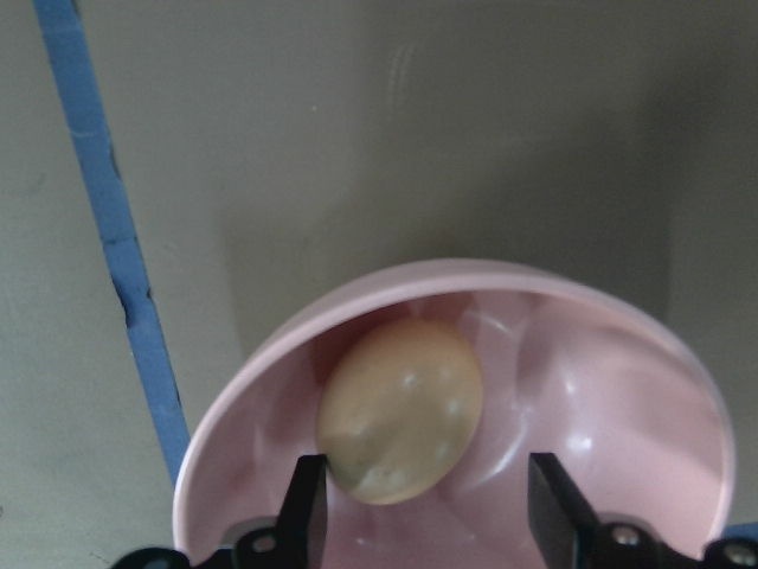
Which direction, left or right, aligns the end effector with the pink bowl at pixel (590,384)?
right
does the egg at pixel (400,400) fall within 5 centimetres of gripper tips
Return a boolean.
true
